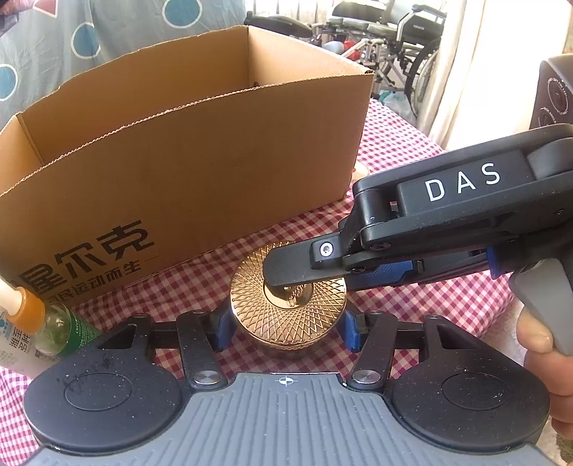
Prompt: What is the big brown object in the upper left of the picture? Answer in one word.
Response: Box

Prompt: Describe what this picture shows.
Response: A black gripper is around a shiny, faceted gold object on a checked cloth, with an open brown box behind it and part of a person's hand at the right.

Prompt: Could you estimate how far the gold jar located at column 288, row 315 is from the camera? In centimetres, please.
Response: 11.5

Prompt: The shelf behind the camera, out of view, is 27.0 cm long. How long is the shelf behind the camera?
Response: The shelf is 27.0 cm long.

Prompt: Report the depth value at the cardboard box located at column 179, row 161. In centimetres, please.
Response: 12.1

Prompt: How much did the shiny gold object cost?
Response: I can't tell its price from the photo.

Prompt: How much more depth does the point at column 332, row 71 have than the point at column 506, row 237? In centimetres, please.
Response: 9.4

